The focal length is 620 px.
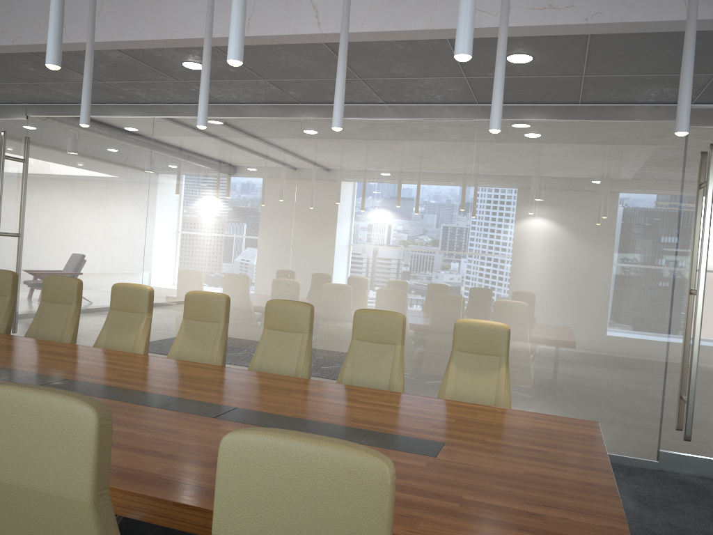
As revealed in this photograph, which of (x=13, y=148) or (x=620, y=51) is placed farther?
(x=13, y=148)

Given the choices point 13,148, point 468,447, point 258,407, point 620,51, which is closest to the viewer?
point 468,447

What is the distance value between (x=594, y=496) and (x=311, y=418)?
1.54m

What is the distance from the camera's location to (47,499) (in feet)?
5.38

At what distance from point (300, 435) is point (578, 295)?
527cm

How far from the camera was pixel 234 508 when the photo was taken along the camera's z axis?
1461 millimetres

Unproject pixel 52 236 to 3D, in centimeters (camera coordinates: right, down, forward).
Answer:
(-403, -41, 818)

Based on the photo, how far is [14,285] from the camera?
6.16 m

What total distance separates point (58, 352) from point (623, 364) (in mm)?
5081

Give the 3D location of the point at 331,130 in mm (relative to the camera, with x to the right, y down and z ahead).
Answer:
(-287, -1546, 6977)

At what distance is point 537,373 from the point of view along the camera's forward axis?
20.6 ft

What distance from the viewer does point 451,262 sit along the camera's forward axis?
6.56m

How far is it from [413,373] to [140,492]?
4.62 meters

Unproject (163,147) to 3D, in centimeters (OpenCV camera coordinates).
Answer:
(-239, -149, 766)

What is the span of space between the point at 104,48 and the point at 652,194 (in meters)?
5.27

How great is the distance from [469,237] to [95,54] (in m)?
4.06

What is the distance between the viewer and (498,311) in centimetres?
640

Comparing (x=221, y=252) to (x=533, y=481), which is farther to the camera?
(x=221, y=252)

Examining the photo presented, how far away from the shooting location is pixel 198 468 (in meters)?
2.58

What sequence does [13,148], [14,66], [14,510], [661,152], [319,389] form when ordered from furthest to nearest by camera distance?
1. [13,148]
2. [14,66]
3. [661,152]
4. [319,389]
5. [14,510]

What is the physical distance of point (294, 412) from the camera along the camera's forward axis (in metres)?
3.58

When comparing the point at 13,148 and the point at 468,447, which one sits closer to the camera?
the point at 468,447

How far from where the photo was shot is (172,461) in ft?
8.65
